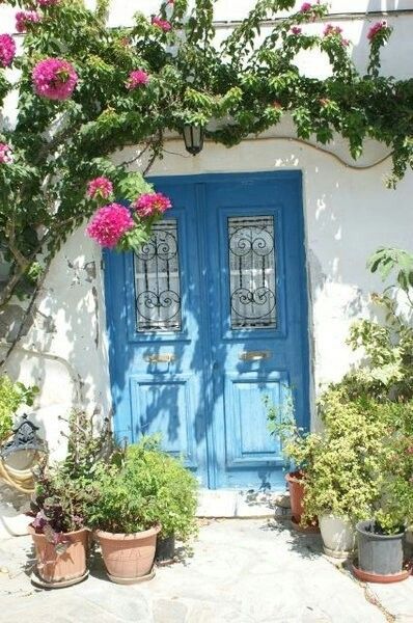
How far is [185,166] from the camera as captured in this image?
5344 millimetres

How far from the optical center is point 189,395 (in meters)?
5.65

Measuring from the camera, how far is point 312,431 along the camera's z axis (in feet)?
17.9

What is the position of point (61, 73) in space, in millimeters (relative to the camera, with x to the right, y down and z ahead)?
(-880, -1448, 4480)

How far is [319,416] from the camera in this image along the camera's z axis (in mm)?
5309

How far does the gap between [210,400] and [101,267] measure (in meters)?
1.30

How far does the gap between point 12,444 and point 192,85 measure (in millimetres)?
2782

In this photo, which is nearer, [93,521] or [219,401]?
[93,521]

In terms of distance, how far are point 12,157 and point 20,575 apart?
276cm

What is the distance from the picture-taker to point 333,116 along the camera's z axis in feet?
16.3

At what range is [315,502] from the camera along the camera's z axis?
15.3 ft

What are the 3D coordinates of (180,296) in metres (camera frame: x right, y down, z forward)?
(-0.20, -0.11, 5.60)

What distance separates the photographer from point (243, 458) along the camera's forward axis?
569cm

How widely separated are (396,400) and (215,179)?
2067mm

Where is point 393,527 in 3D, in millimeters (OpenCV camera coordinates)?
(1139, 1316, 4480)

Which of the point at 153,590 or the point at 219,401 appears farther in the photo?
the point at 219,401

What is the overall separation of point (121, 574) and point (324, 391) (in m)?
1.85

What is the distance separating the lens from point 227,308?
18.3 ft

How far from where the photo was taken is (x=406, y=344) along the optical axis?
197 inches

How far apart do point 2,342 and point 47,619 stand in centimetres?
209

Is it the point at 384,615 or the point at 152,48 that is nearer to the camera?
the point at 384,615
